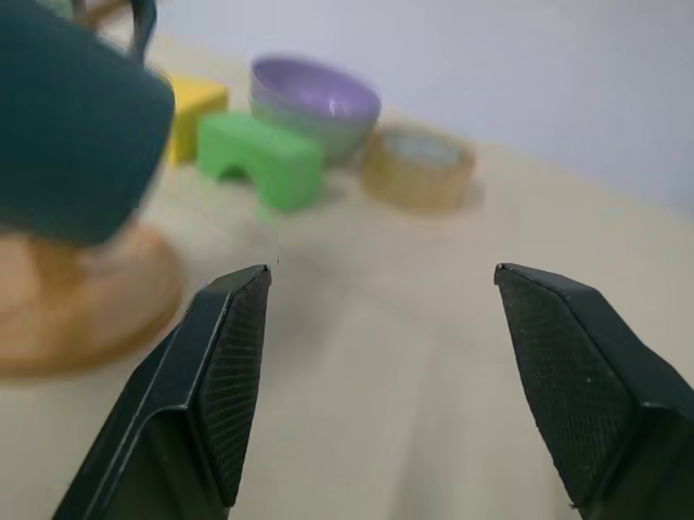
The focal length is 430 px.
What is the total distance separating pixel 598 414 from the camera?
0.063 metres

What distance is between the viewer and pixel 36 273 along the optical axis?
0.220 metres

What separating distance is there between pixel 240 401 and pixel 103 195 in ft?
0.360

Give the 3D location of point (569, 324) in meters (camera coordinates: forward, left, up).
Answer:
(0.070, -0.037, -0.011)

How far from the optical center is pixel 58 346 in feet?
0.677

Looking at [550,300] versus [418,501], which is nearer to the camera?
[550,300]

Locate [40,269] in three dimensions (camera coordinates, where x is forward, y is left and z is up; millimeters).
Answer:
(217, 154, -5)

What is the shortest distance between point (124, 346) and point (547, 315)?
0.207 m

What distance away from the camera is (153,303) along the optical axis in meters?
0.242

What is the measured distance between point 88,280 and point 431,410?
8.00 inches

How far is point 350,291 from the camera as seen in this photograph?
300 millimetres

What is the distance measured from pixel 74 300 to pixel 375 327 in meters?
0.172

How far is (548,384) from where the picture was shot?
0.251 ft

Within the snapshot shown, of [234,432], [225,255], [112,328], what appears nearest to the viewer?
[234,432]

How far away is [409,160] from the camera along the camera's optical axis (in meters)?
0.403

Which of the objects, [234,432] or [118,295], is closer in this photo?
[234,432]

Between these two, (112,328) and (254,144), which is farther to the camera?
(254,144)

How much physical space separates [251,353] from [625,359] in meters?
0.062

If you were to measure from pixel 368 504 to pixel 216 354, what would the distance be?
15.1 centimetres

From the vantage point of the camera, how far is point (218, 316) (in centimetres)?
6.9

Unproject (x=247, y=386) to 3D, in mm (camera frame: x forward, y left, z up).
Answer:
(79, 17, -23)

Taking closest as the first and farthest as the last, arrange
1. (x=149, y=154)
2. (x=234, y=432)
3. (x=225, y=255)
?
1. (x=234, y=432)
2. (x=149, y=154)
3. (x=225, y=255)

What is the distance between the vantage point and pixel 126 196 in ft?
0.505
